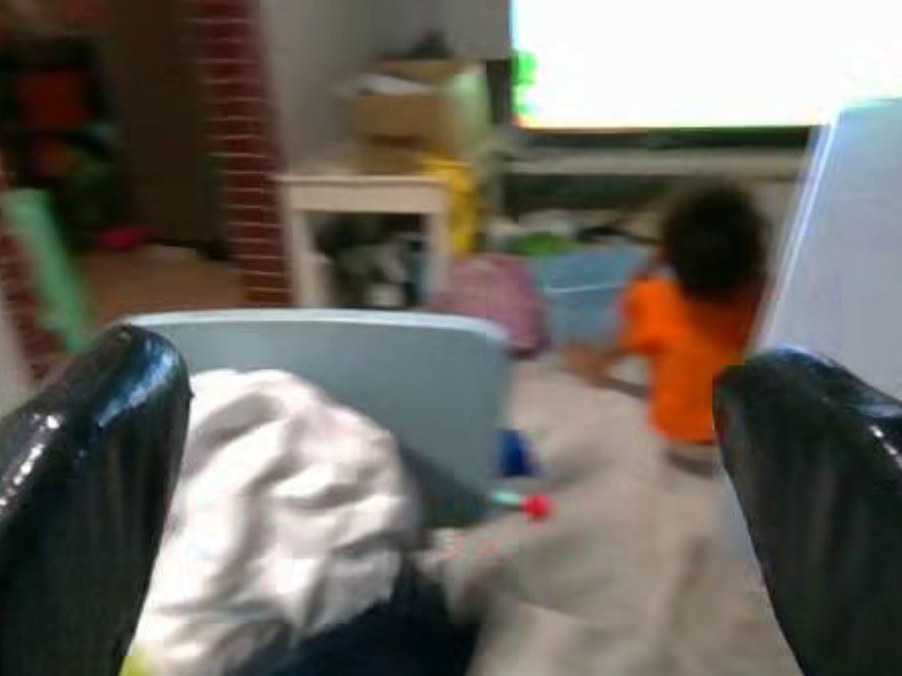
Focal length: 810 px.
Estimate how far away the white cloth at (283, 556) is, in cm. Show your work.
Actual size ≈ 16.4 cm
Endpoints: (257, 672), (320, 392)
Size in the image = √((320 − 257)² + (672 − 392)²) = 287 px
Distance = focal length × actual size ÷ size in the image = 810 × 16.4 ÷ 287 = 46.3 cm
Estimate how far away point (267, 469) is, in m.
0.437
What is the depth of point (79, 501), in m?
0.070
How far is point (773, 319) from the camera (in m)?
0.413
